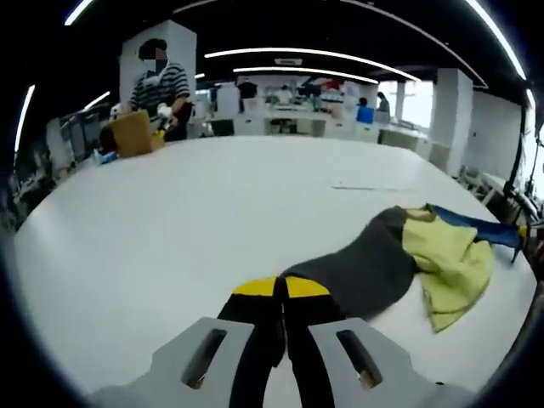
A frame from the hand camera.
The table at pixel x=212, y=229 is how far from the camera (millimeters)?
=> approx. 309 millimeters
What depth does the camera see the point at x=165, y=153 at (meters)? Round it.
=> approx. 0.77 meters
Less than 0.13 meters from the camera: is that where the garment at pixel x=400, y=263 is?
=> nope
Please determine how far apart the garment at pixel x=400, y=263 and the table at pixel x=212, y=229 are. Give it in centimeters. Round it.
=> approx. 32 centimeters
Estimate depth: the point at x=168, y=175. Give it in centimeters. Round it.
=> approx. 52 centimeters
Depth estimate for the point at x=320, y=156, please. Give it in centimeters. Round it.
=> approx. 67 centimeters
